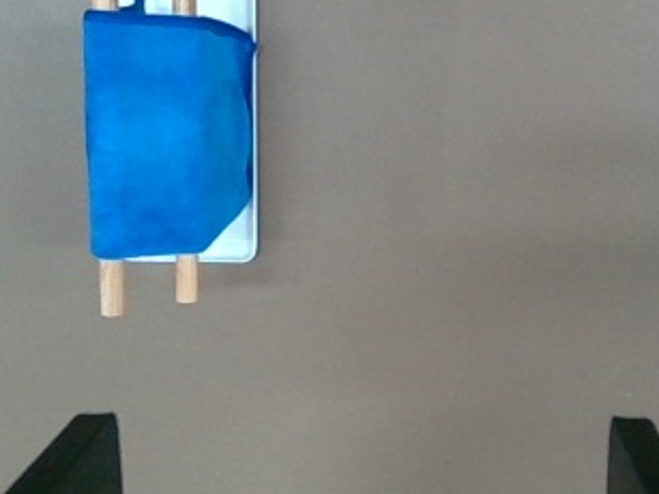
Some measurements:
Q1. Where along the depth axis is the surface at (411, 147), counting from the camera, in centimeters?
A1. 63.5 cm

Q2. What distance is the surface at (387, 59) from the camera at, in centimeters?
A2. 62.0 cm

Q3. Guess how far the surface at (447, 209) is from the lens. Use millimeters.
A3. 645 mm

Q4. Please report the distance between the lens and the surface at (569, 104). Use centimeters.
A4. 61.8 cm

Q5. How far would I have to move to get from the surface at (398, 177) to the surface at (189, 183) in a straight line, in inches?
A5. 6.9 in

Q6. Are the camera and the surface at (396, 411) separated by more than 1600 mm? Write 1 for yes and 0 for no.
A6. 0

